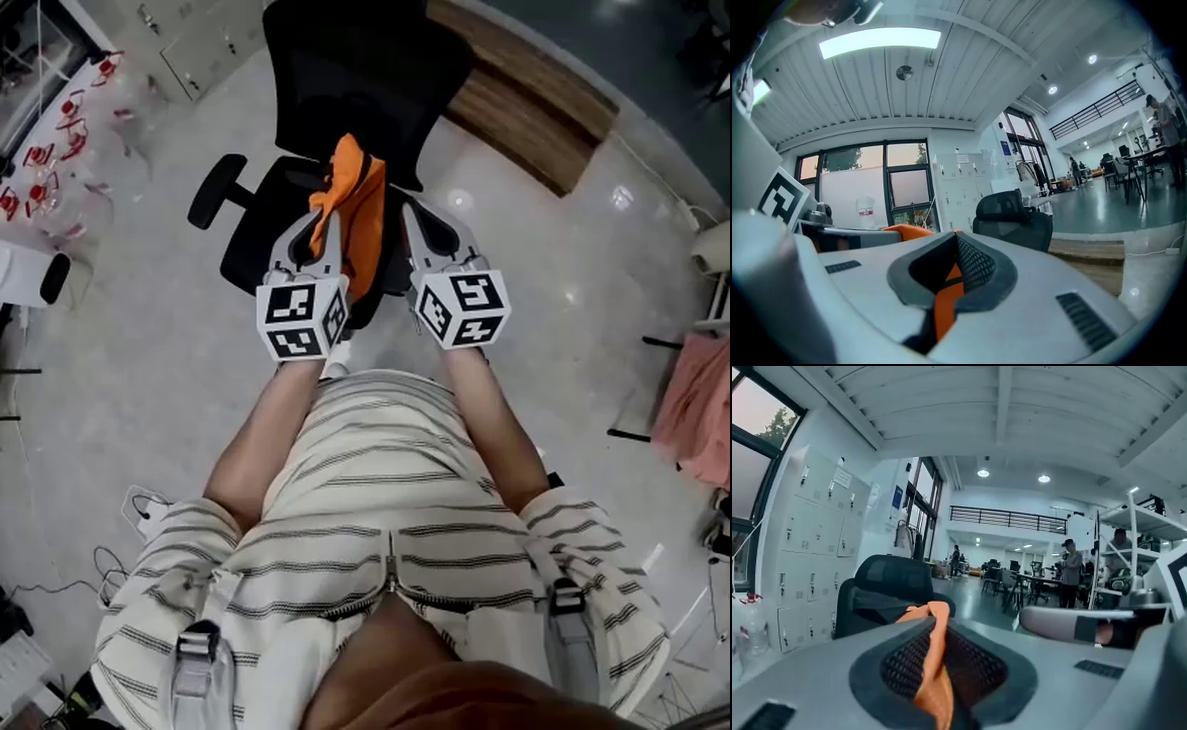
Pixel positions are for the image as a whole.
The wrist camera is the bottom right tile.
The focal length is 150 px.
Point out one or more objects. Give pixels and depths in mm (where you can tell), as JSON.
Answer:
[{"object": "orange strap", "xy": [941, 715]}, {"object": "chair", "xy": [884, 590], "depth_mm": 589}]

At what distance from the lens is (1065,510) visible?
5.318 m

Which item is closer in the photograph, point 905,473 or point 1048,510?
point 905,473

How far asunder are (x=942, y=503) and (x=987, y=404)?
4.211 m

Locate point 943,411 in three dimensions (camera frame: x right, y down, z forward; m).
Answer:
(-0.142, -1.682, 1.484)

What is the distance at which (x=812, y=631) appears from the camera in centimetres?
96.3

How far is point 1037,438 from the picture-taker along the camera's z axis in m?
1.675

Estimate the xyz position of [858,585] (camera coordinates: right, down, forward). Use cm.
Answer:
(-43.0, 16.5, 56.8)

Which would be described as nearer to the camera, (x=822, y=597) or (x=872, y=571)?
(x=872, y=571)

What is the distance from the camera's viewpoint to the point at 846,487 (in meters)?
1.219

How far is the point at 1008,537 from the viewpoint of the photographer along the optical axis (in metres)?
5.440

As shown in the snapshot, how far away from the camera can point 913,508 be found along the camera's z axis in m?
4.354

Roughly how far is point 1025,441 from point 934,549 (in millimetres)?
4275

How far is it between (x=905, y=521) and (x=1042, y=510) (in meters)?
4.858

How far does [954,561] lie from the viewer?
5445mm

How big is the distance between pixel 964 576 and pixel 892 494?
388.8 centimetres

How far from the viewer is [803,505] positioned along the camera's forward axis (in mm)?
823

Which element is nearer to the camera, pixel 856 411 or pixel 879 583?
pixel 879 583
